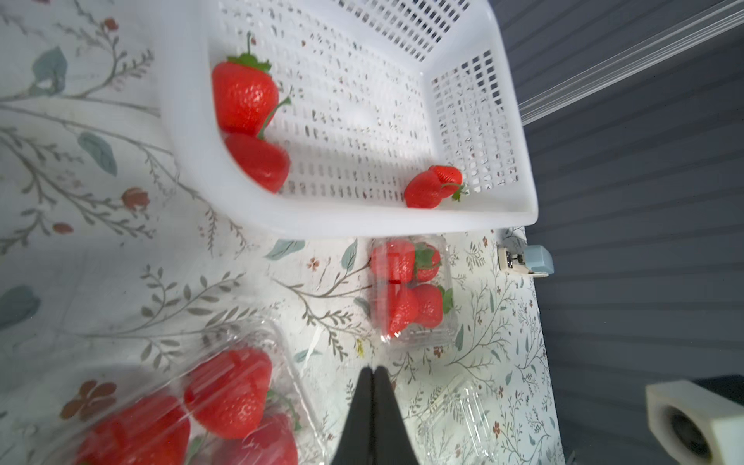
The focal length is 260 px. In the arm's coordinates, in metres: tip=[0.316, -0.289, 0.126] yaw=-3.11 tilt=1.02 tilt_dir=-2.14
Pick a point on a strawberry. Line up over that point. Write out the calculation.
Strawberry: at (226, 391)
Going straight down, the gripper lands at: (274, 358)
Offset right in the image ≈ -0.026 m
Offset up in the image ≈ -0.012 m
Image right, in the arm's axes = (cos(yaw), sin(yaw)) = (cos(-3.11), sin(-3.11)) = (-1.000, -0.032)
Image up, in the arm's axes = (-sin(yaw), cos(yaw)) = (0.032, -1.000)
Move = offset right · image right + offset up · image up = -0.026 · (-1.000, -0.032) + (-0.012) · (0.032, -1.000) = (0.026, 0.013) m
Goal = tip + move = (0.316, -0.289) + (0.026, 0.013) = (0.342, -0.276) m
Length of the move = √(0.026² + 0.013²) = 0.029 m
Lined up to begin with (within 0.02 m)? 0.029 ≥ 0.02, so no
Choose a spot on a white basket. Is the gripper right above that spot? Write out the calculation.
White basket: at (393, 71)
Going straight down, the gripper lands at: (274, 358)
Offset right in the image ≈ 0.124 m
Offset up in the image ≈ 0.302 m
Image right, in the arm's axes = (cos(yaw), sin(yaw)) = (cos(-3.11), sin(-3.11)) = (-1.000, -0.032)
Image up, in the arm's axes = (-sin(yaw), cos(yaw)) = (0.032, -1.000)
Move = offset right · image right + offset up · image up = 0.124 · (-1.000, -0.032) + 0.302 · (0.032, -1.000) = (-0.114, -0.306) m
Goal = tip + move = (0.316, -0.289) + (-0.114, -0.306) = (0.202, -0.595) m
Length of the move = √((-0.114)² + (-0.306)²) = 0.327 m
Lined up (within 0.02 m)? 0.327 ≥ 0.02, so no
